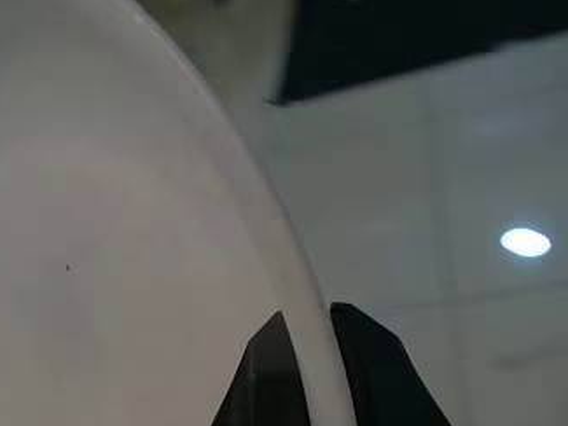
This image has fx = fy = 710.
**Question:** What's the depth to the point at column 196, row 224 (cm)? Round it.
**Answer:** Somewhere near 11 cm.

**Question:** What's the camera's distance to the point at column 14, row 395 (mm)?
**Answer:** Approximately 137 mm.

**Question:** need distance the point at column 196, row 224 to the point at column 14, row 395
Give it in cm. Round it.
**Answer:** Approximately 6 cm.

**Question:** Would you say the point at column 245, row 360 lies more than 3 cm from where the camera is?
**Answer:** Yes

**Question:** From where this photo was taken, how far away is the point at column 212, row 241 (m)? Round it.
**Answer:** 0.11 m.

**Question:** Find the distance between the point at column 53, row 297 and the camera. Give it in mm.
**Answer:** I'd estimate 127 mm.

